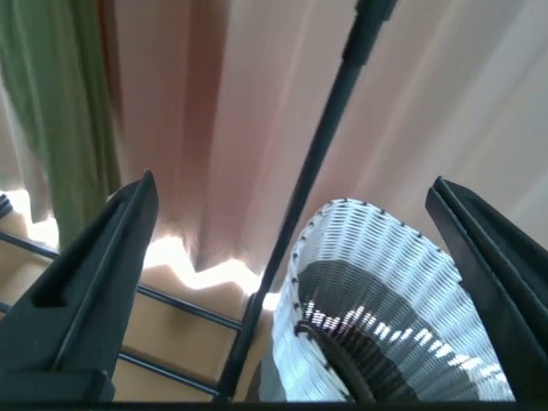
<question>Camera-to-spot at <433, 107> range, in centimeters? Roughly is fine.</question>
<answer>About 62 cm.</answer>
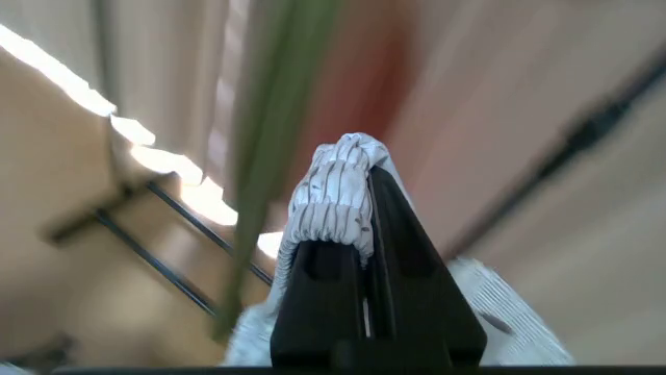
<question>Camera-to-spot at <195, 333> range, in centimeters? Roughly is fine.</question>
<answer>About 79 cm.</answer>
